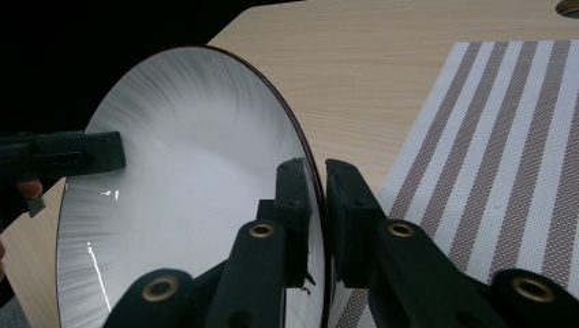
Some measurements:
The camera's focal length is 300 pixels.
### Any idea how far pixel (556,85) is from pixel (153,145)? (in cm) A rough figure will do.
31

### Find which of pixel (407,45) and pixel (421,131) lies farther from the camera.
pixel (407,45)

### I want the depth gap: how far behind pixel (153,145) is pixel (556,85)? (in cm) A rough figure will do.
6

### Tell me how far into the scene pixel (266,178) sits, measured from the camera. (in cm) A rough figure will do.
14

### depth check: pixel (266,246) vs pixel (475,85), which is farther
pixel (475,85)

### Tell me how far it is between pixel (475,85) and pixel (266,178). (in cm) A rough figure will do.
24

